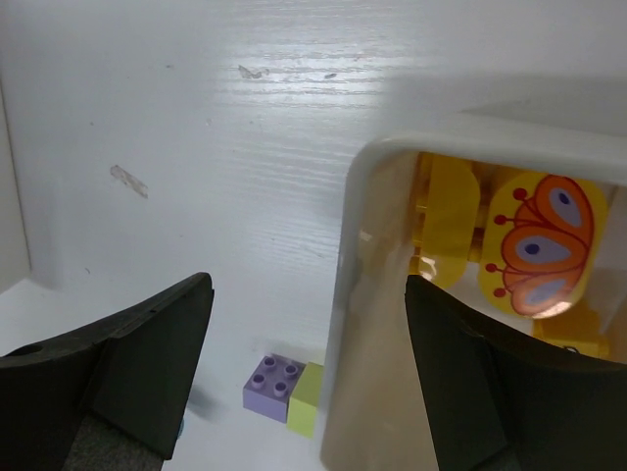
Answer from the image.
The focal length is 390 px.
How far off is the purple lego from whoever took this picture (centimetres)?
The distance from the camera to the purple lego is 24.9 centimeters.
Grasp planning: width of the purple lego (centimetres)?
To grasp the purple lego, the gripper must open about 2.9 centimeters.
